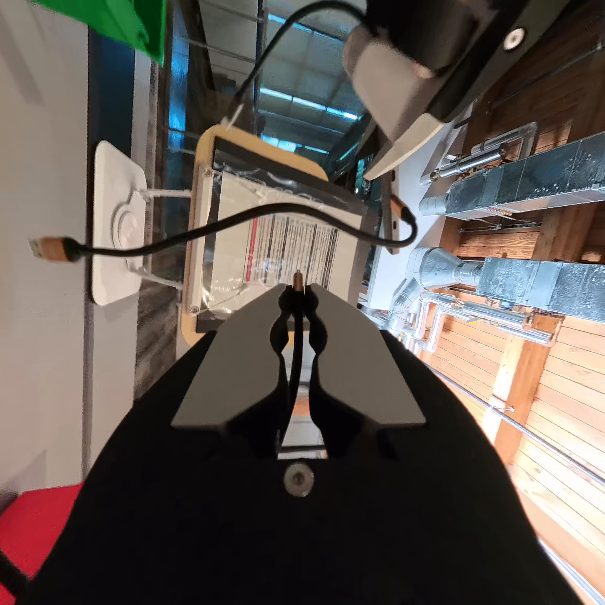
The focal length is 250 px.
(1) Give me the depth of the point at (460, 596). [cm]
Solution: 3.7
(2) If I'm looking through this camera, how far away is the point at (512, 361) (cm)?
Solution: 211.4
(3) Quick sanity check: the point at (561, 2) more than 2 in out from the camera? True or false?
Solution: True.
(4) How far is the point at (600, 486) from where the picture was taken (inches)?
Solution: 69.0
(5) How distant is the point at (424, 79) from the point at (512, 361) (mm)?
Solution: 2673
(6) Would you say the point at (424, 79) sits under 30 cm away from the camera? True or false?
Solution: True.
